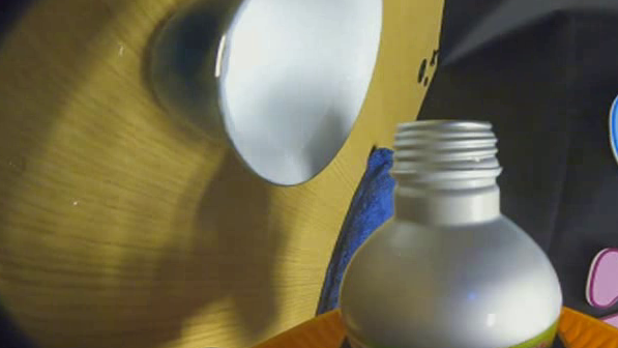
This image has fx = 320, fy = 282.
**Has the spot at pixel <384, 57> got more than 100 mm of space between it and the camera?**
yes

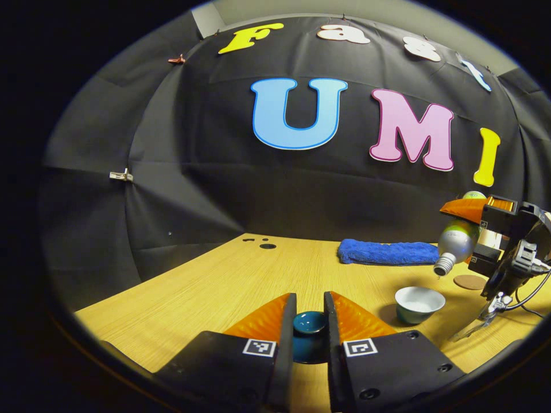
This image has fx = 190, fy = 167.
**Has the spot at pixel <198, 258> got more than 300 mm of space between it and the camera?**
yes

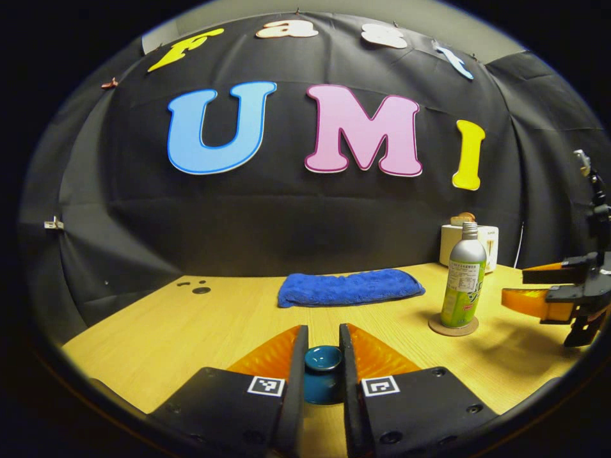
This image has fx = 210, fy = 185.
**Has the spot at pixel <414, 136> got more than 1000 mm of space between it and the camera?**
no

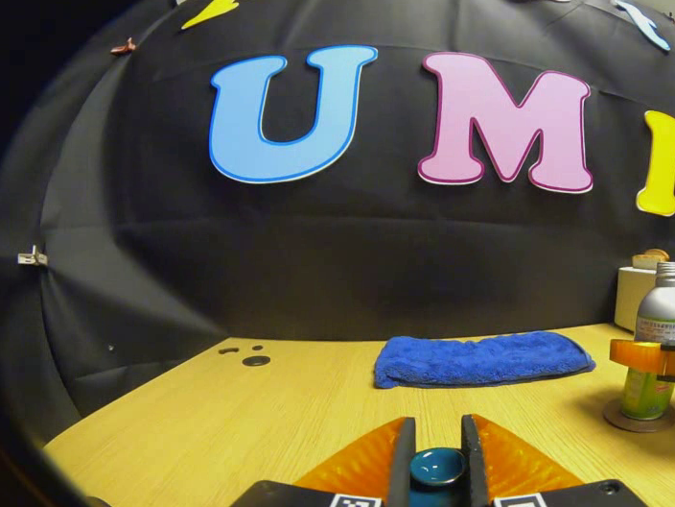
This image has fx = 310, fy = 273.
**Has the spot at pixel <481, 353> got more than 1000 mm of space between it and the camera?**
no

